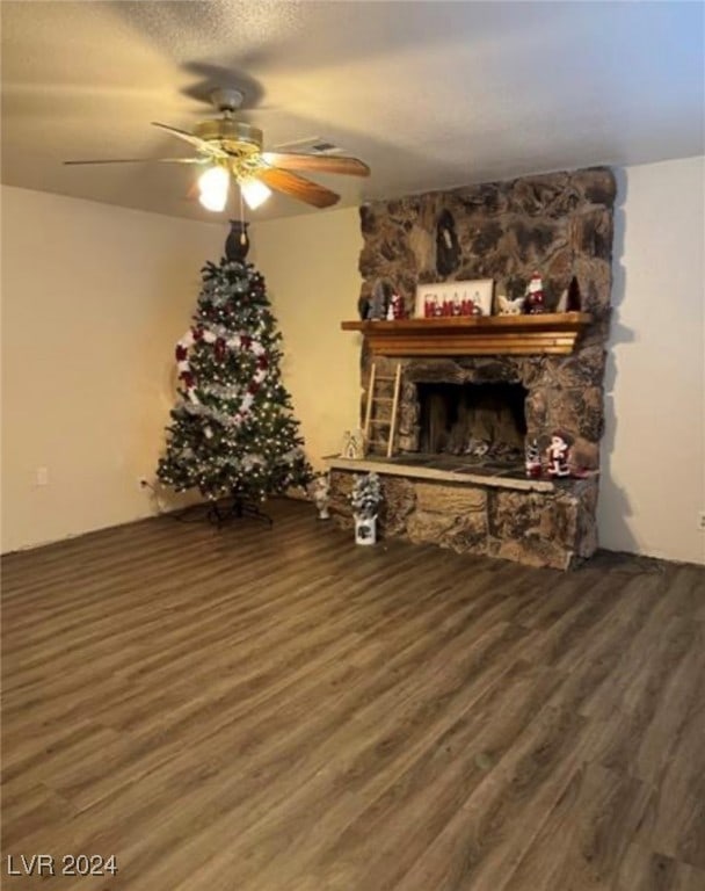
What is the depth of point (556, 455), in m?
4.098
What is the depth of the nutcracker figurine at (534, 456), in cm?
410.5
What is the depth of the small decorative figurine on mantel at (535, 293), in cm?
420.3
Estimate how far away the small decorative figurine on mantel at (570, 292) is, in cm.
406.2
